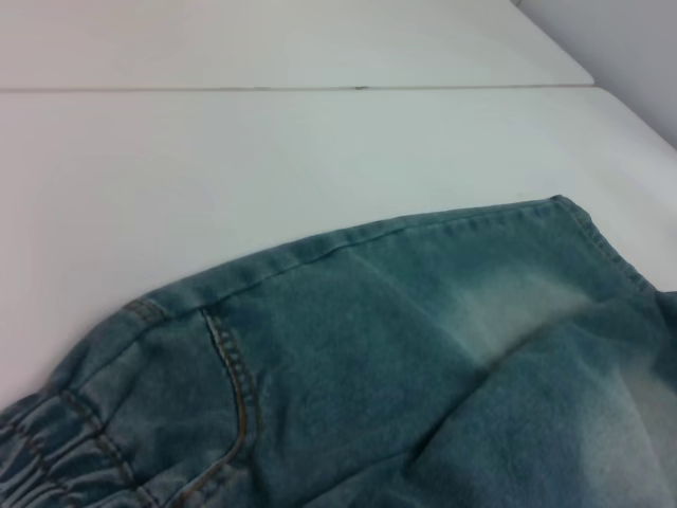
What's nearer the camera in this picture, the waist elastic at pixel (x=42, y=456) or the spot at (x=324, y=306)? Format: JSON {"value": "waist elastic at pixel (x=42, y=456)"}
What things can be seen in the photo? A blue denim garment and a white tabletop with a seam across it are in view.
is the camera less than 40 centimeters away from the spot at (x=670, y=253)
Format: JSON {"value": false}
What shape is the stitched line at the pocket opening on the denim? A curve
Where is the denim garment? It is lying on the white surface.
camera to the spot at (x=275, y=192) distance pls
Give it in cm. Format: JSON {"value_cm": 40.2}
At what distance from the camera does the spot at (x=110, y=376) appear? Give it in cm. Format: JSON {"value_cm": 26.3}
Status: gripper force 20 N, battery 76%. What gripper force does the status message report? 20 N
